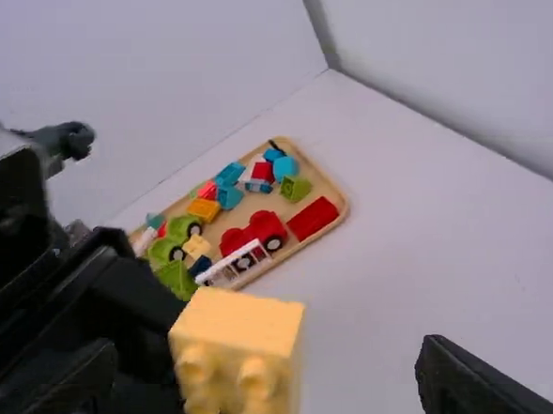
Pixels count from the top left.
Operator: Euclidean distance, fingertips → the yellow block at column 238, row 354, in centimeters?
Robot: 0.8 centimeters
